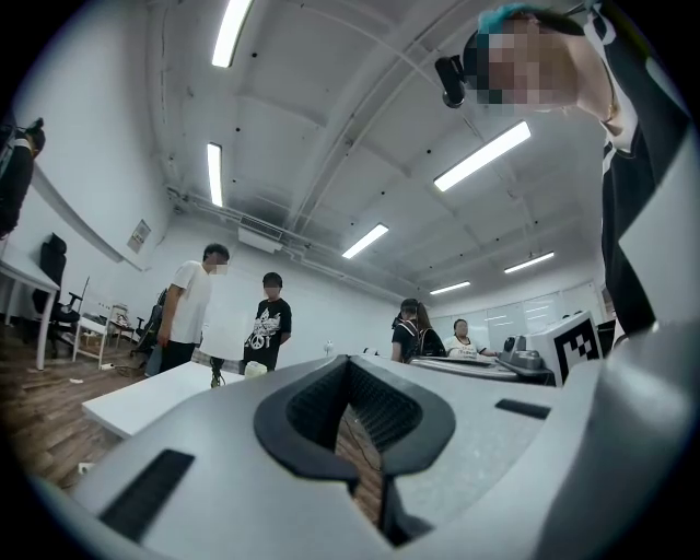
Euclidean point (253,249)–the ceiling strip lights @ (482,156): 14 ft
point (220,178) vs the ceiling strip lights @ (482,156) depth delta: 2 ft
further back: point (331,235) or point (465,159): point (331,235)
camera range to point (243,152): 6 ft
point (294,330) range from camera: 11 ft
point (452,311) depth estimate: 16 ft
